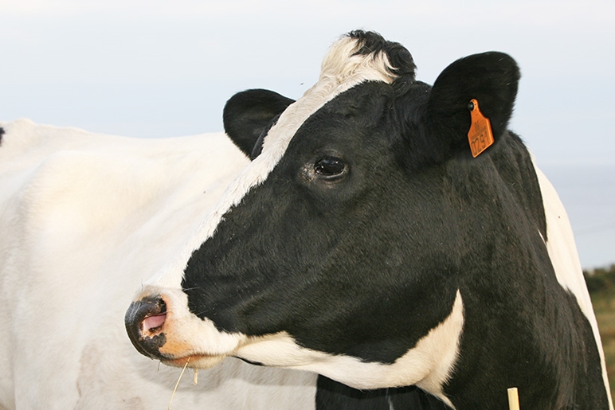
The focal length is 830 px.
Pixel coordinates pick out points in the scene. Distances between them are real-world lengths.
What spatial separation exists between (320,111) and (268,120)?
108 cm

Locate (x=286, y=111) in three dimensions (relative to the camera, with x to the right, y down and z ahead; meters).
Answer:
(-0.08, -0.34, 2.99)

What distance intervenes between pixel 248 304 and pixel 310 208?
0.37m

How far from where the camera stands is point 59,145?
6.10 metres

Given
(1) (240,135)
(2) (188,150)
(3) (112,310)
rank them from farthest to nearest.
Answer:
(2) (188,150), (3) (112,310), (1) (240,135)

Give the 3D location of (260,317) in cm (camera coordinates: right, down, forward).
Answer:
(-15, 36, 269)

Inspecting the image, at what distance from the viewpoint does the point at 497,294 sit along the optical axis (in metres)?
2.85

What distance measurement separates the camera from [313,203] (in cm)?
270

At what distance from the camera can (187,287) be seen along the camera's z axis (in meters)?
2.66

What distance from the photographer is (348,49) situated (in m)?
3.08

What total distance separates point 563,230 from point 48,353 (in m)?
2.91

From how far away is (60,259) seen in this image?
197 inches

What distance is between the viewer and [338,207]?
8.81ft

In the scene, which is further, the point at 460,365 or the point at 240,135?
the point at 240,135

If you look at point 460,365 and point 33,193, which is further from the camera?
point 33,193

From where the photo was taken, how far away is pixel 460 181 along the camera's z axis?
2.81m

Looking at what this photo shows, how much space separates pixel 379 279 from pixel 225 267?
0.50m

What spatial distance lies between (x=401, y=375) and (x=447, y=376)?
18cm

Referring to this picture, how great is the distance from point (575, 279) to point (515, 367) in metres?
0.88

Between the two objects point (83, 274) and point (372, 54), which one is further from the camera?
point (83, 274)

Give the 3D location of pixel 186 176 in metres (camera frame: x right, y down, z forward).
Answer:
(-0.74, -0.18, 5.12)

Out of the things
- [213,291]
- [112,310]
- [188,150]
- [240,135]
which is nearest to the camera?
[213,291]

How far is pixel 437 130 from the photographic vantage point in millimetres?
2734
